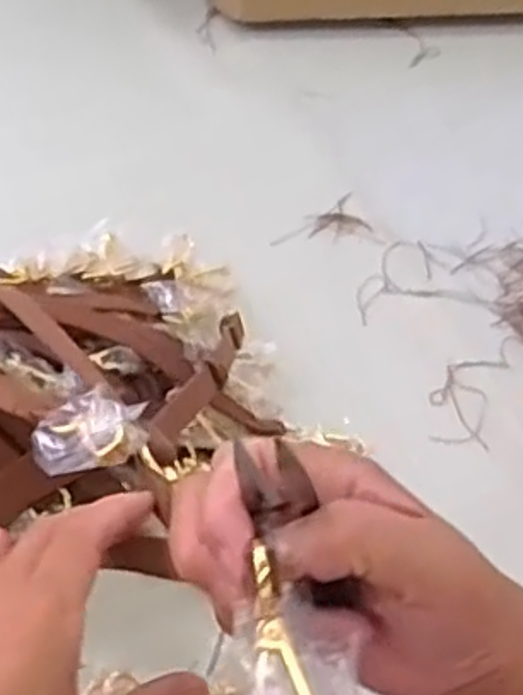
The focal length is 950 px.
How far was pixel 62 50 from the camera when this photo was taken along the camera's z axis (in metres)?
0.813

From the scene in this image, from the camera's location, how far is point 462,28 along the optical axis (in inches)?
33.40

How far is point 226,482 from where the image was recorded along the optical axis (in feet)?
0.989

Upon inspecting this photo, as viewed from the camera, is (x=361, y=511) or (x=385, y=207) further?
(x=385, y=207)

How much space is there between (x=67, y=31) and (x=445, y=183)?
36.7cm

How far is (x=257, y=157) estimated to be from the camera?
0.711 m

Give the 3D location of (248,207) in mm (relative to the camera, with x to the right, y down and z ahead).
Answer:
(-10, -100, 679)

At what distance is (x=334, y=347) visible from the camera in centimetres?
60.8

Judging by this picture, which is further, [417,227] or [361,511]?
[417,227]

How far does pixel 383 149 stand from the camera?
0.721 meters

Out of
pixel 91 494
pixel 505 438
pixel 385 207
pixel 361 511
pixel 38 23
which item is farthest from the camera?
pixel 38 23

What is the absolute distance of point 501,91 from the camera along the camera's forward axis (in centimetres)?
80.1

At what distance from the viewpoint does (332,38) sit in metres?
0.816

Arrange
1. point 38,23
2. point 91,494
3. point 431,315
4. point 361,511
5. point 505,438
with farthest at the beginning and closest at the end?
point 38,23 → point 431,315 → point 505,438 → point 91,494 → point 361,511

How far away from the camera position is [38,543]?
13.45 inches

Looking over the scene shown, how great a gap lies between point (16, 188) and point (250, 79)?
21.4 cm

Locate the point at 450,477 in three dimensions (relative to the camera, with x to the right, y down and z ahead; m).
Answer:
(0.109, 0.076, 0.560)

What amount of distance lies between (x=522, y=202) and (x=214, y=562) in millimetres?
485

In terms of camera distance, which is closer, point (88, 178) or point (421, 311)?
point (421, 311)

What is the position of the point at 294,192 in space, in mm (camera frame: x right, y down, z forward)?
(24, -112, 692)

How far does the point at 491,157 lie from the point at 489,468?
27.8cm

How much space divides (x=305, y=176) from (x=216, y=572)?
1.481 feet

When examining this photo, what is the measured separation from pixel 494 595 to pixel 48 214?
451mm
